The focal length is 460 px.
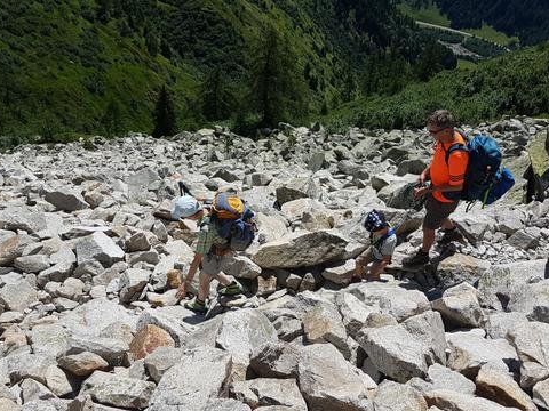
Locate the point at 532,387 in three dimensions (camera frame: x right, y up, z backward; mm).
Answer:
(2581, -1826, -4505)

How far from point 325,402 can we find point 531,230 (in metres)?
6.11

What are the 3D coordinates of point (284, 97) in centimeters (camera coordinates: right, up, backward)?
(80, 869, -3710)

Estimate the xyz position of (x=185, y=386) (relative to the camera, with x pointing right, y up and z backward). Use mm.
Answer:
(-841, -1725, -4433)

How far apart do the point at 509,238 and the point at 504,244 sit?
204 mm

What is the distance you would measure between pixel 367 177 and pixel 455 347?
32.1 ft

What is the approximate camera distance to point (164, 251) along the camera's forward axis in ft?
31.7

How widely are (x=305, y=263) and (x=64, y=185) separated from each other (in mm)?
10587

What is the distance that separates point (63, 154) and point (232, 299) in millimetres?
20215

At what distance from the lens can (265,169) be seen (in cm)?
1847

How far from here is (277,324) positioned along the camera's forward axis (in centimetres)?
631

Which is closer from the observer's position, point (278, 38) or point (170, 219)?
point (170, 219)

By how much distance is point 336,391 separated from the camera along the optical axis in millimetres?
4399

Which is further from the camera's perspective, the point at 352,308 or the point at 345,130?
the point at 345,130

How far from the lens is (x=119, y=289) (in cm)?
833

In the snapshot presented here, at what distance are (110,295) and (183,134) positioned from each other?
75.6 ft

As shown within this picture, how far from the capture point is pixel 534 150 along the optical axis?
10114mm

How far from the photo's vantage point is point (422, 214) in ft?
30.6

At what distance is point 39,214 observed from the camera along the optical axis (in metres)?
11.3

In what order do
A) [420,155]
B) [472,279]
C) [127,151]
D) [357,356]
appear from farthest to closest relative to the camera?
[127,151] > [420,155] > [472,279] > [357,356]

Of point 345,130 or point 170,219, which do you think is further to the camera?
point 345,130

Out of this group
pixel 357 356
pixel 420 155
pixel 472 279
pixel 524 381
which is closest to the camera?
pixel 524 381

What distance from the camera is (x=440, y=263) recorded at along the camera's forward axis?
303 inches
